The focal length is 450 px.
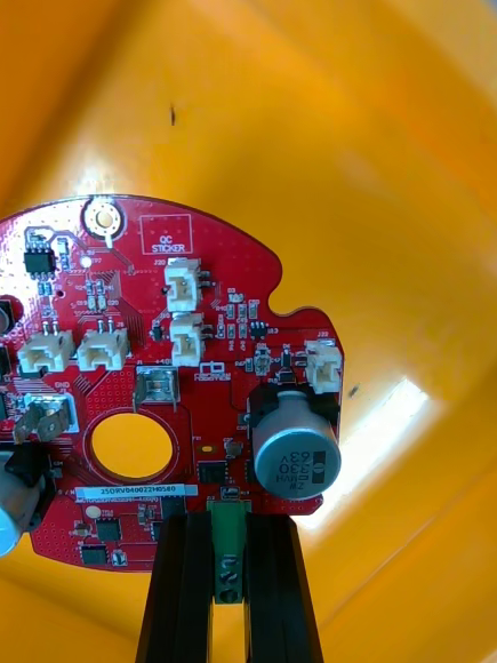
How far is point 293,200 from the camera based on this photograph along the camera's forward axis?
186 millimetres

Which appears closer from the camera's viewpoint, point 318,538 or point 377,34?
point 377,34

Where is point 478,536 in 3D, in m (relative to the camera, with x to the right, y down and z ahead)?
(0.116, 0.103, 0.232)

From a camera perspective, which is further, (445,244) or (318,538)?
(318,538)

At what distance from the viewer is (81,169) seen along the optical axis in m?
0.175

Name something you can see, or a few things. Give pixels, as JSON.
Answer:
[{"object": "green connector", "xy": [229, 561]}]

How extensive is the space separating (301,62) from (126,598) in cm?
28.5

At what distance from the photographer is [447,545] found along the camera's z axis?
241 millimetres

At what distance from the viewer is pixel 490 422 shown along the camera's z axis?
0.230 meters

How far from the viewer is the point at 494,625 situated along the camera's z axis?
8.33 inches

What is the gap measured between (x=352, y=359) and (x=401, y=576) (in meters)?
0.132

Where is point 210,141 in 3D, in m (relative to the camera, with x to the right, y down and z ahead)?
(-0.015, -0.076, 0.175)

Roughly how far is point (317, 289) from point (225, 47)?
0.103m

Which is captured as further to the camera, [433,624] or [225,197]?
[433,624]

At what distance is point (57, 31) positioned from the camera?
13.3 cm

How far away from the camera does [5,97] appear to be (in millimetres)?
134

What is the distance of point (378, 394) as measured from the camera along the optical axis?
8.68 inches

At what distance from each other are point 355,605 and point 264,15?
29.7cm
